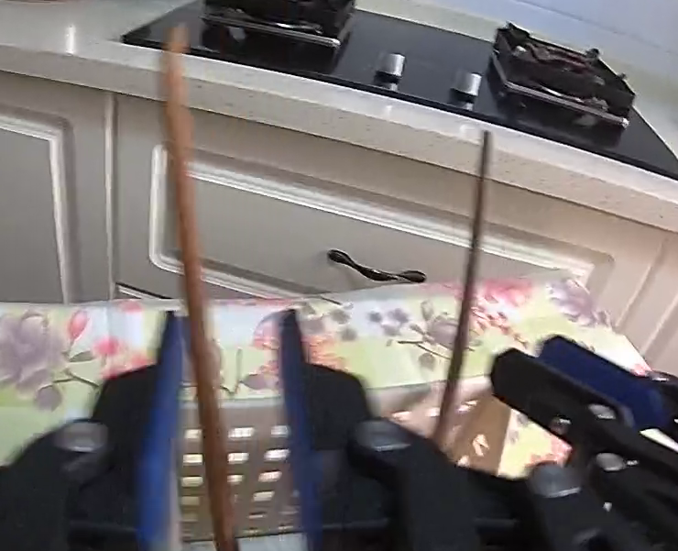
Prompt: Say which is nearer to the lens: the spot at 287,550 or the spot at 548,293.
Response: The spot at 287,550

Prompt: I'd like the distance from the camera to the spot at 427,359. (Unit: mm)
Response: 458 mm

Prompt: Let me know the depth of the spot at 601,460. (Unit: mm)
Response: 120 mm

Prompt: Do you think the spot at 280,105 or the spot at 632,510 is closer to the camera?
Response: The spot at 632,510

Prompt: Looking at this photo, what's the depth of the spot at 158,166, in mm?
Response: 695 mm

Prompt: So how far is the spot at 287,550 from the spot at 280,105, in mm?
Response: 465 mm

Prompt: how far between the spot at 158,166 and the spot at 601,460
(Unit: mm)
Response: 673 mm

